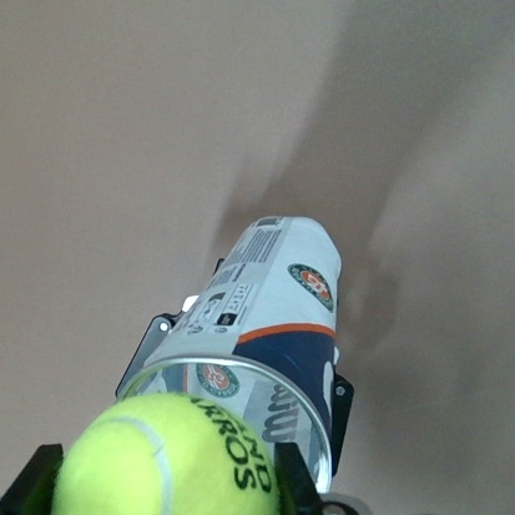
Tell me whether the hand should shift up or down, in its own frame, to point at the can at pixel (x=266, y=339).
up

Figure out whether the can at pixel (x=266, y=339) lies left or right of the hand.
right

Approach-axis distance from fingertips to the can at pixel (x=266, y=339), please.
0.014m

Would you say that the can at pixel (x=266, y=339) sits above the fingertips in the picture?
yes

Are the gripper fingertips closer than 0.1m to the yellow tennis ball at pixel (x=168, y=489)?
yes

